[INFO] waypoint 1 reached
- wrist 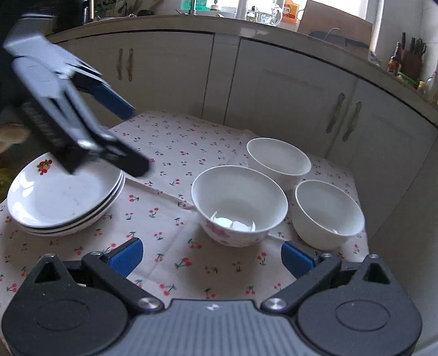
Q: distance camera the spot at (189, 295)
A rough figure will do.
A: About 189 mm from the camera.
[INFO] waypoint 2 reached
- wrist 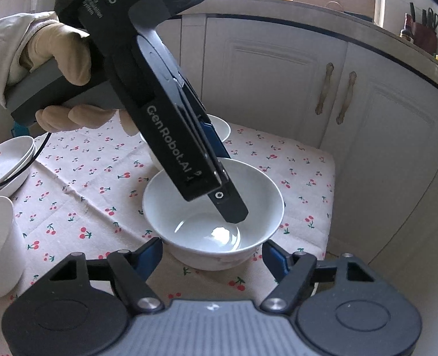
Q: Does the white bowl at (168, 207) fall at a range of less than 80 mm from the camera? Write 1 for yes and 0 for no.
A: 0
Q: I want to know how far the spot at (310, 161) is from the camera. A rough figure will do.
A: It's 319 mm away.
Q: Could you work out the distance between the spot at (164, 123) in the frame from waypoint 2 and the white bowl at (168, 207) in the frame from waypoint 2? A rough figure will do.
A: Approximately 91 mm.
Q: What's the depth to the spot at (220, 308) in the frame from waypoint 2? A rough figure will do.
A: 52 mm.
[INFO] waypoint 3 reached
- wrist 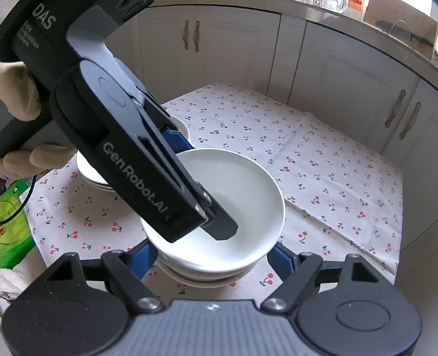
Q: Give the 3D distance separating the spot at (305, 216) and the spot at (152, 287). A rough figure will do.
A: 218 mm or so.
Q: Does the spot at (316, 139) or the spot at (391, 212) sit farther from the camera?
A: That's the spot at (316, 139).
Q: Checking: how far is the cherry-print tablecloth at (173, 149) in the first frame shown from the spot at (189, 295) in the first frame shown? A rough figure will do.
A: My estimate is 280 mm.
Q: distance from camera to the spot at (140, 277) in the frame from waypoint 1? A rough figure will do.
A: The depth is 193 mm.
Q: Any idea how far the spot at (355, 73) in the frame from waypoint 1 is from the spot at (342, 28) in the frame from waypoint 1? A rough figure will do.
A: I get 513 mm.
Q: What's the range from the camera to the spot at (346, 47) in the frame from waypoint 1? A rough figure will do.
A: 723 mm.
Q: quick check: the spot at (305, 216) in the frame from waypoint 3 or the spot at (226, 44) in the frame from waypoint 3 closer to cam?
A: The spot at (305, 216) in the frame from waypoint 3, it seems.
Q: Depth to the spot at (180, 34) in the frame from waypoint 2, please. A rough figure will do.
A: Approximately 545 mm.
